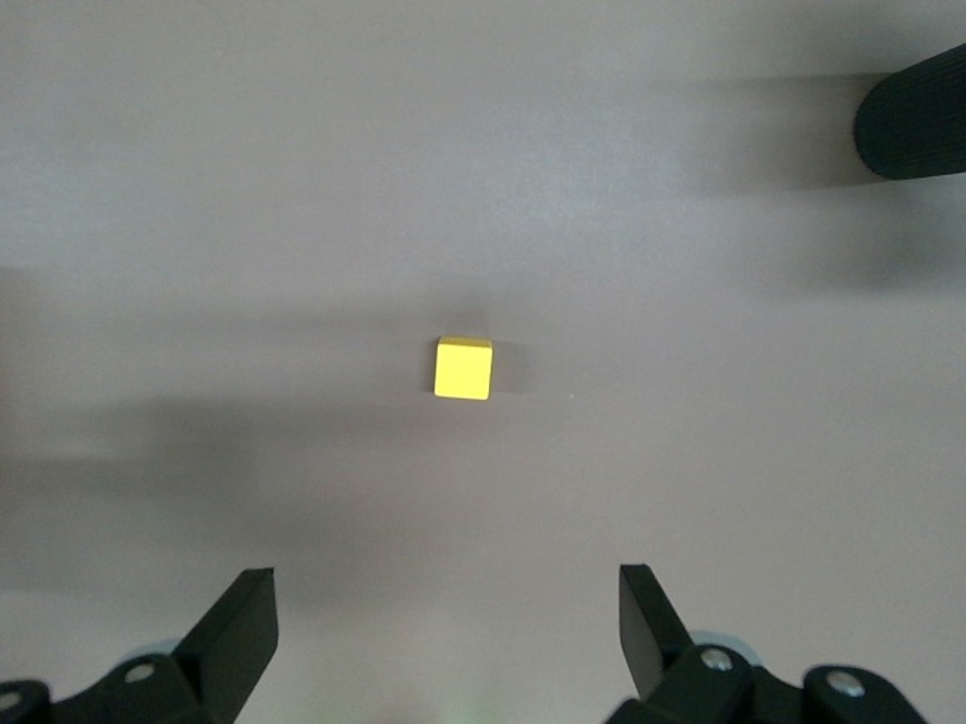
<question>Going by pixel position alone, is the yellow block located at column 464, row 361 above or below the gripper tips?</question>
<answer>above</answer>
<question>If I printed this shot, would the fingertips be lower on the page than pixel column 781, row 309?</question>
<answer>yes</answer>
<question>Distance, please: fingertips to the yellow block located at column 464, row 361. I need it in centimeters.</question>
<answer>37.6</answer>
